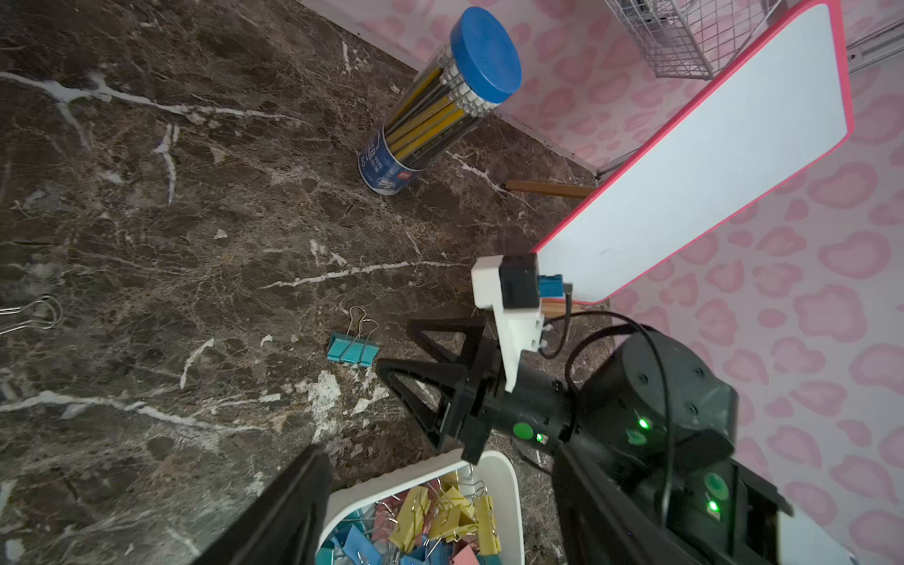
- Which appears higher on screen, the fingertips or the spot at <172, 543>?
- The fingertips are higher in the image.
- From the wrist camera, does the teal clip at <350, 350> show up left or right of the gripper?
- I'd say left.
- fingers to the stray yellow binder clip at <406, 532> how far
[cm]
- About 27.9 centimeters.
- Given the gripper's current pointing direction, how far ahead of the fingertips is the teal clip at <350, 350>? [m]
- Estimated 0.217 meters.
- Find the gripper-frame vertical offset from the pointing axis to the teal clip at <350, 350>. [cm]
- The up/down move of the end effector in its own frame that lines it up with the teal clip at <350, 350> is 13.2 centimeters down.
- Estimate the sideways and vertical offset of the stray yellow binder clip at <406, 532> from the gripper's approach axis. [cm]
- You'd move 3.4 centimeters to the left and 25.5 centimeters down.
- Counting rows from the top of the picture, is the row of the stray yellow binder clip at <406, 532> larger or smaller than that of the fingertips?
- The row number is larger for the stray yellow binder clip at <406, 532>.
